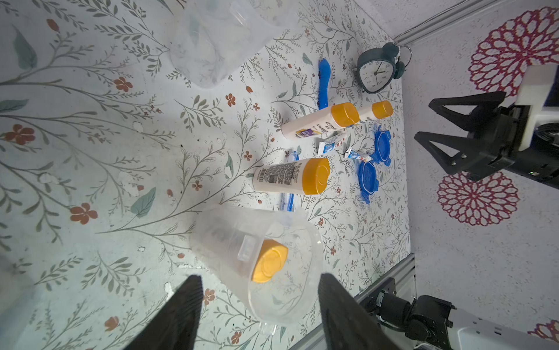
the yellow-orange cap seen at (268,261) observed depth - 15.6 cm.
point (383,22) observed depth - 64.4 cm.
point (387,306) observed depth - 6.8 cm.
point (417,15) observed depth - 63.3 cm.
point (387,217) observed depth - 55.5 cm.
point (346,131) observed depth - 44.1 cm.
